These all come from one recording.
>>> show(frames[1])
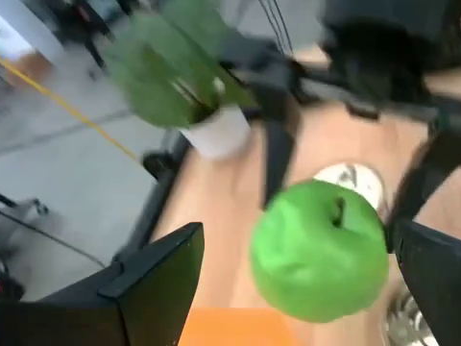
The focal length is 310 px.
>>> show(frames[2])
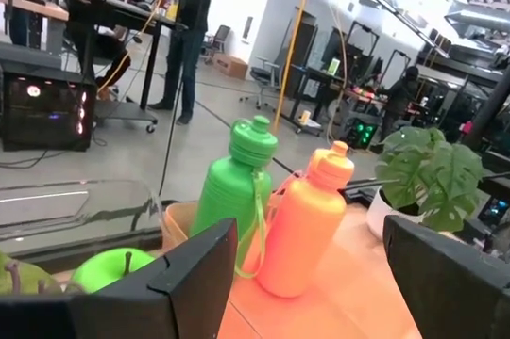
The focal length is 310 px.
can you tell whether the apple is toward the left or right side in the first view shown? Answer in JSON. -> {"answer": "right"}
